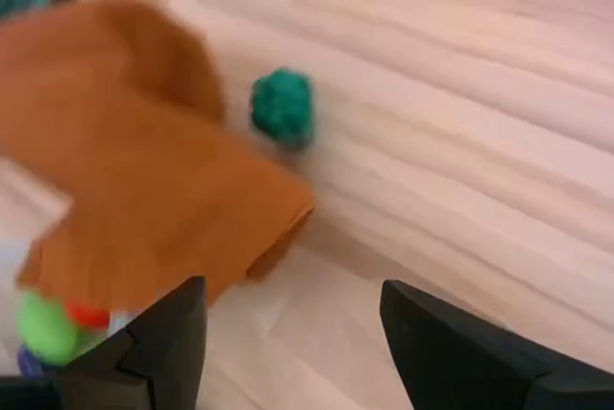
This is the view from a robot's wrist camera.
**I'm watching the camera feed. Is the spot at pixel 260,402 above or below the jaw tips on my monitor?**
In the frame, the spot at pixel 260,402 is below the jaw tips.

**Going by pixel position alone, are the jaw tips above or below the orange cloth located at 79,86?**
In the picture, the jaw tips are below the orange cloth located at 79,86.

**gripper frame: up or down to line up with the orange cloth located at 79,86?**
It's up.

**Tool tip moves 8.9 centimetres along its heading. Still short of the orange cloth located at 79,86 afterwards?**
No

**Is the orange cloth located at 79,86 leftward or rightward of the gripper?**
From what I can see, left.

